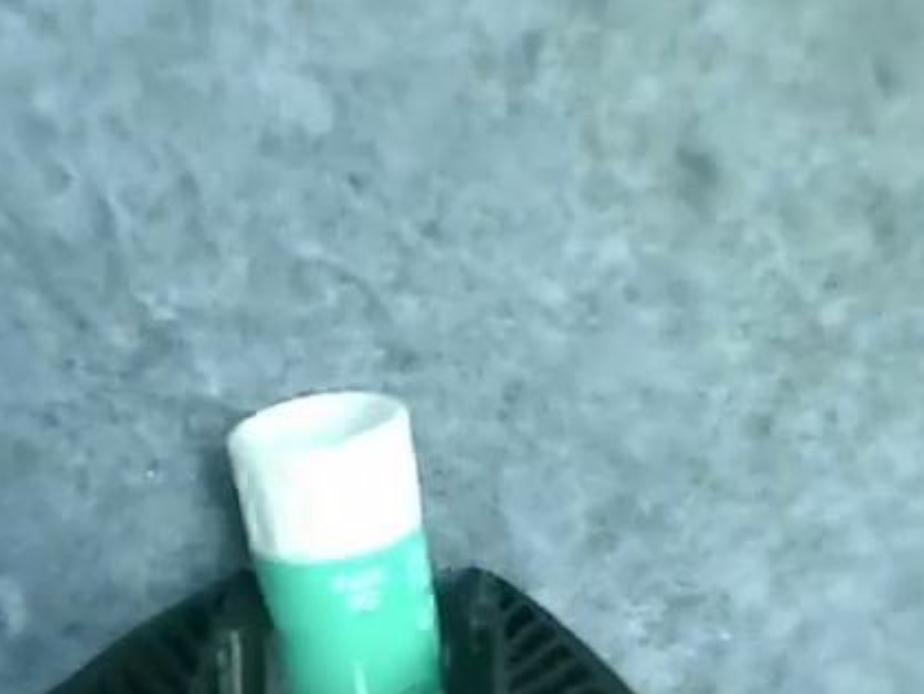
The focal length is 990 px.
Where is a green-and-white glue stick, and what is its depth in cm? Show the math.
Location: (321, 463)
Endpoints: (287, 688), (438, 663)
Apparent span = √((438 - 287)² + (688 - 663)²) = 153 px
Actual span ≈ 1.7 cm
Depth = focal length × actual span / apparent span = 990 × 1.7 / 153 = 11.0 cm
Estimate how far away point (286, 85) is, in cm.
10.8
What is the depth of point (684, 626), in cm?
12.7
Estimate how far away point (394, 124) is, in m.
0.109
